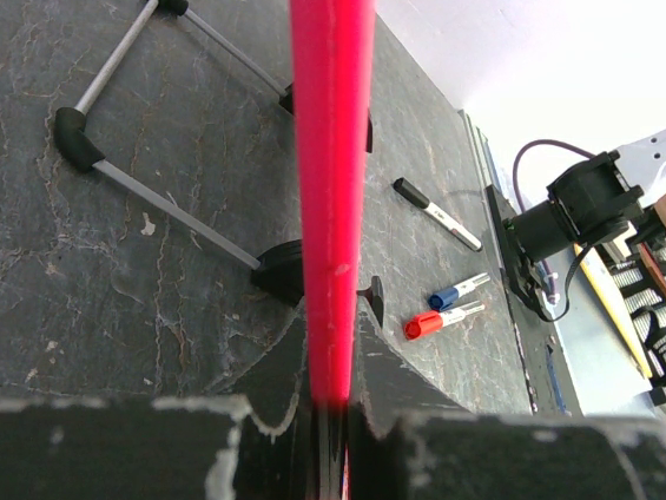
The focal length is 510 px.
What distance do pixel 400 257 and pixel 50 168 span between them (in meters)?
0.248

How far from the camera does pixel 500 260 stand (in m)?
0.582

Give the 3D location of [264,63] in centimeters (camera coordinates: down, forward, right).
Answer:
(-13.2, 35.9, -4.8)

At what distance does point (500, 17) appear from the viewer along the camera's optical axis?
741 mm

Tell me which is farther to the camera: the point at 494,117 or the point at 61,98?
the point at 494,117

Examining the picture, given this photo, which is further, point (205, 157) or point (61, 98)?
point (205, 157)

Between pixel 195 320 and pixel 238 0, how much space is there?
0.902ft

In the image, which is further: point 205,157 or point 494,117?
point 494,117

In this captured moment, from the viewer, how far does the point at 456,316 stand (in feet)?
1.262

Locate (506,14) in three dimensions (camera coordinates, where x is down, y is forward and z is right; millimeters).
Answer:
(-345, 737, 254)

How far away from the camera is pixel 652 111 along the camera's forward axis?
2.766 feet

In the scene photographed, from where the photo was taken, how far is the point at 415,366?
319mm

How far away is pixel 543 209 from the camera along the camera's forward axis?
60.7 centimetres

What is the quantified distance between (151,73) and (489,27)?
0.642m

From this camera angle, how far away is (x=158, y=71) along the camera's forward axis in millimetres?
261

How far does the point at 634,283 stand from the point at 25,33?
408.0 cm

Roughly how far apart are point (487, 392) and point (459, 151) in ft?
1.271

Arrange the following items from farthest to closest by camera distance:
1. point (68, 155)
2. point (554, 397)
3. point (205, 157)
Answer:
point (554, 397) > point (205, 157) > point (68, 155)

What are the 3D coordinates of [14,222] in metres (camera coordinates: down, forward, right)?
(-0.009, 0.165, -0.103)

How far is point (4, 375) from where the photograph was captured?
142mm

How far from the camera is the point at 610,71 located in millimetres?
794

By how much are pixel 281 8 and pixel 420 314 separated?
0.930ft

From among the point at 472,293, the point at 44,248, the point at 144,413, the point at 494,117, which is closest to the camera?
the point at 144,413
